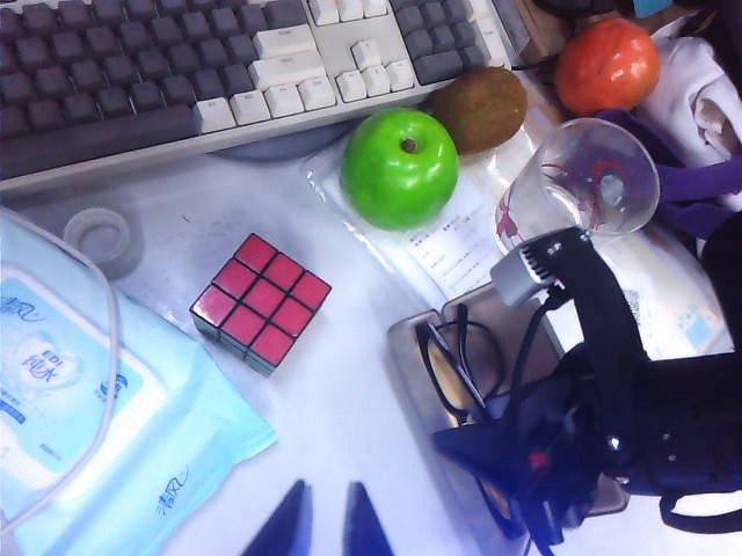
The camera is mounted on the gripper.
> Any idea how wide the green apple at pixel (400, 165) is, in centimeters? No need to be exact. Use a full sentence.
To fit around the green apple at pixel (400, 165), the fingers should spread 8 centimeters.
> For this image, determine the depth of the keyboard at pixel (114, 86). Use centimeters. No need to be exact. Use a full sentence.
From the viewpoint of this photo, the keyboard at pixel (114, 86) is 32 centimeters away.
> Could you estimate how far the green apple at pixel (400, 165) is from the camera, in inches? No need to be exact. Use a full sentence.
From the lens, the green apple at pixel (400, 165) is about 13 inches away.
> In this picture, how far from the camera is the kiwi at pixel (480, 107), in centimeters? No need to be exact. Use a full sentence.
Along the camera's viewing axis, the kiwi at pixel (480, 107) is 37 centimeters out.
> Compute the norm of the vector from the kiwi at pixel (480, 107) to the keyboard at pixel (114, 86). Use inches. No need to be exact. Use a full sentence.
In the real scene, the kiwi at pixel (480, 107) and the keyboard at pixel (114, 86) are separated by 9 inches, point to point.
